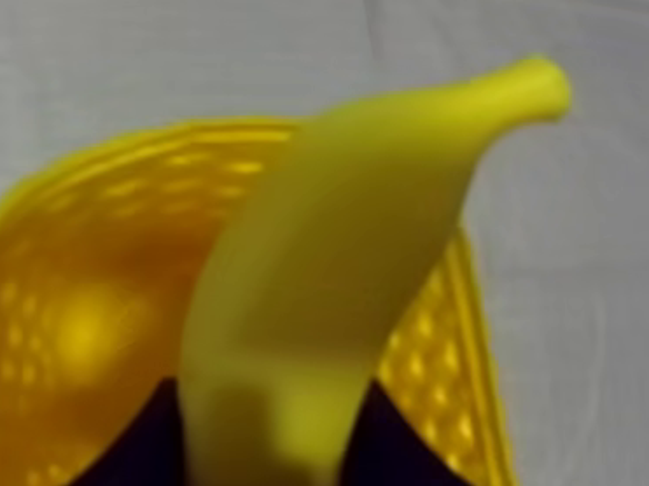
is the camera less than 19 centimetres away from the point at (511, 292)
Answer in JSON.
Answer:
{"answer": false}
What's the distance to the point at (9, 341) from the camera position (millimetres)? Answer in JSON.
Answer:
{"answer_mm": 229}
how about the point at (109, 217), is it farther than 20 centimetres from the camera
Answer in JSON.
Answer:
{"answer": true}
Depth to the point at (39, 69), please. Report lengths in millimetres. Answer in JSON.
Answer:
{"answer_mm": 324}
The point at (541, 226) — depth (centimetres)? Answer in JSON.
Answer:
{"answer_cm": 37.2}
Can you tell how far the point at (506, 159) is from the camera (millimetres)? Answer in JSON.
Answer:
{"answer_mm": 377}
